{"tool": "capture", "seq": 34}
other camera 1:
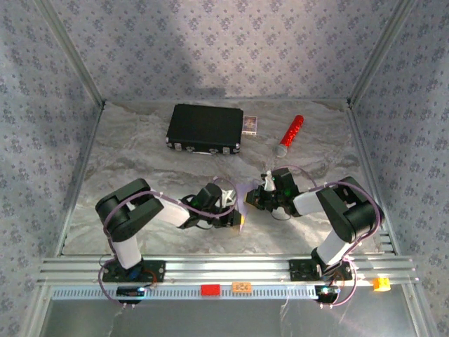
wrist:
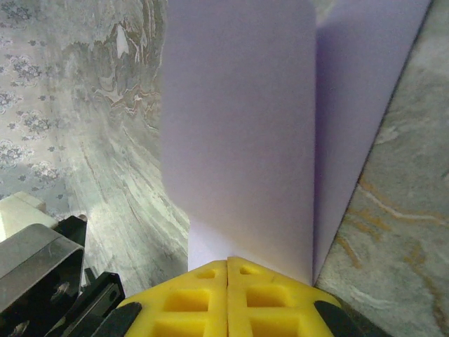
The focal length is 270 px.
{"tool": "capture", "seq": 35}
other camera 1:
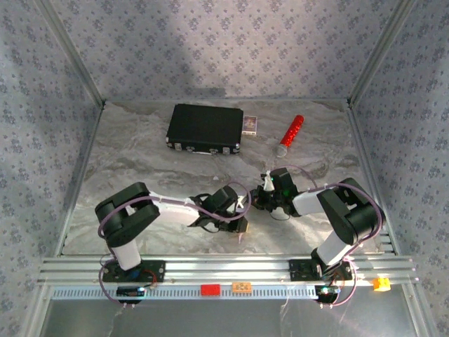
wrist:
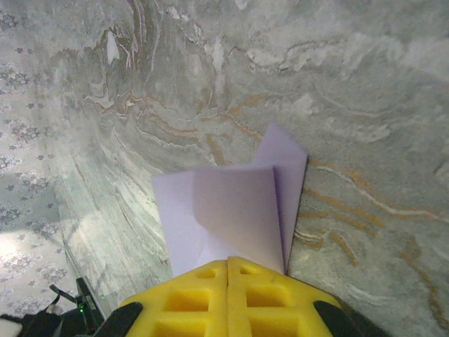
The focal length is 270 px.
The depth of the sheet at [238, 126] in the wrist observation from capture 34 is 0.08 metres.
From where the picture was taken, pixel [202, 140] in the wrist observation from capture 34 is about 0.09 metres away.
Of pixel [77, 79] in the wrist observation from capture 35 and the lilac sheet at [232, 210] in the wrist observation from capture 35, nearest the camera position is the lilac sheet at [232, 210] in the wrist observation from capture 35.
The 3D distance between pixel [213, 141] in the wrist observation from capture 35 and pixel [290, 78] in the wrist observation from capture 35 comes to 0.04 metres.
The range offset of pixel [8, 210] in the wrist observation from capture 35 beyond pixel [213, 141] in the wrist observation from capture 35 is 0.49 metres.
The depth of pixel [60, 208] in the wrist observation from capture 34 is 0.65 metres.
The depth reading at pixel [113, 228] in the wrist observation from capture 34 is 0.27 metres.
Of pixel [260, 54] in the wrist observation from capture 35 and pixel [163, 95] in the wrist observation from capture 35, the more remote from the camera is pixel [163, 95] in the wrist observation from capture 35.
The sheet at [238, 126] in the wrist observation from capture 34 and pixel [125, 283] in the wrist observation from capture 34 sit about 0.25 metres from each other.
